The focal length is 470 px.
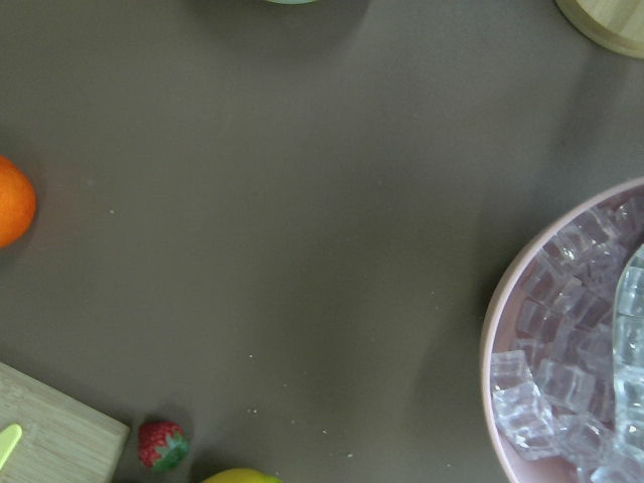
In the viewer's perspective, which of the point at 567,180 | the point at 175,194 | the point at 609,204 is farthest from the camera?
the point at 175,194

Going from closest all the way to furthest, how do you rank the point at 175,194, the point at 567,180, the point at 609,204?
the point at 609,204, the point at 567,180, the point at 175,194

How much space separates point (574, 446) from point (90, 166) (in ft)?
1.197

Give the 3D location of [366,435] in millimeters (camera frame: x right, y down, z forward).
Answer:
(31, 138, 328)

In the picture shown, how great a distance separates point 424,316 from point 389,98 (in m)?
0.152

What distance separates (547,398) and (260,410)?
0.623 ft

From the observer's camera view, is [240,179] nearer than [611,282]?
No

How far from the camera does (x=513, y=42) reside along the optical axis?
311mm

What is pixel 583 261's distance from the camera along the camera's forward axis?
0.247 metres

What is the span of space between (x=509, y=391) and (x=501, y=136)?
0.165m

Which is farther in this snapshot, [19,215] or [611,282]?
[19,215]

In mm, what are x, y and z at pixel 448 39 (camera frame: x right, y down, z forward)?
(85, -136, 315)

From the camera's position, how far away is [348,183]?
325 millimetres

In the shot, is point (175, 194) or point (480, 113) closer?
point (480, 113)

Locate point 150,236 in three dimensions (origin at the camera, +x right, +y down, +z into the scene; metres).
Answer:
(-0.126, -0.002, 0.341)

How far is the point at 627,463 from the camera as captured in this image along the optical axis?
0.237 meters

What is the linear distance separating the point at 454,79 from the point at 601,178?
117 millimetres

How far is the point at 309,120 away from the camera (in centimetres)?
32.7

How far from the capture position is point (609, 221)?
24.0 centimetres

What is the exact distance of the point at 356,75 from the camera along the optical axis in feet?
1.057

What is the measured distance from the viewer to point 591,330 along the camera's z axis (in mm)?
260

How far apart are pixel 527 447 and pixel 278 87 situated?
0.274 metres

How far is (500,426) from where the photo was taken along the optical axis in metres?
0.249
